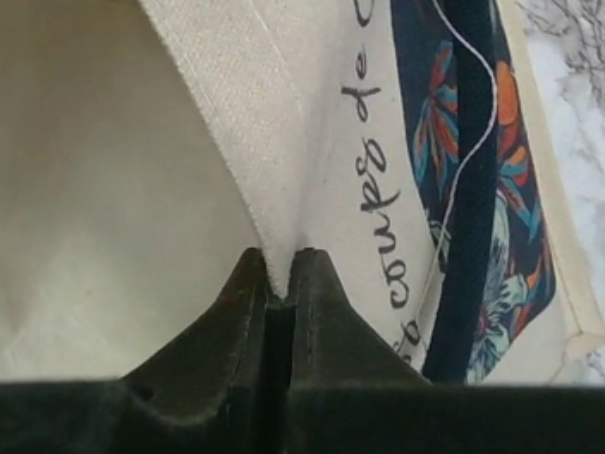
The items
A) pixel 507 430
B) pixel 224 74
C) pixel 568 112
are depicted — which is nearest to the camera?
pixel 507 430

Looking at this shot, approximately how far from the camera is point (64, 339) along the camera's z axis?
324 mm

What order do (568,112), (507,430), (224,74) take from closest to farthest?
(507,430) < (224,74) < (568,112)

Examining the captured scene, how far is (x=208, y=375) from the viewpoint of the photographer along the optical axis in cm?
8.1

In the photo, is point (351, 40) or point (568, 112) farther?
point (568, 112)

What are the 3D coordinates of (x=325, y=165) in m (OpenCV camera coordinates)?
(0.006, -0.014, 0.158)

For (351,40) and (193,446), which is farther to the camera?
(351,40)

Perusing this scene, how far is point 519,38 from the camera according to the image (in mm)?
402

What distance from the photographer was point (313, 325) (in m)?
0.10

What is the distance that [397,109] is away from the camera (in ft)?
0.62

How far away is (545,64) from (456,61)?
0.23 metres

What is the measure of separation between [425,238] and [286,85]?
7.5cm

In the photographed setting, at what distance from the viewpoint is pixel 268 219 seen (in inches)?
5.07

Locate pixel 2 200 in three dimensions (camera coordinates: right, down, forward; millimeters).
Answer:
(-133, -12, 302)

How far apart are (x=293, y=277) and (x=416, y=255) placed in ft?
0.24

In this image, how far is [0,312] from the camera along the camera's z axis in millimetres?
305

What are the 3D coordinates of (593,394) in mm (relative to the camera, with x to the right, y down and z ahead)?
(15, 8, 34)

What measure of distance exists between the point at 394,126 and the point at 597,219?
1.037 ft

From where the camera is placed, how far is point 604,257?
1.501 ft

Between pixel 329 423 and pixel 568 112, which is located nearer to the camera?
pixel 329 423

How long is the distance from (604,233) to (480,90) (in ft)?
0.90

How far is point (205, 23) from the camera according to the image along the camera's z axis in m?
0.13

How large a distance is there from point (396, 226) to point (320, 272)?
2.46 inches
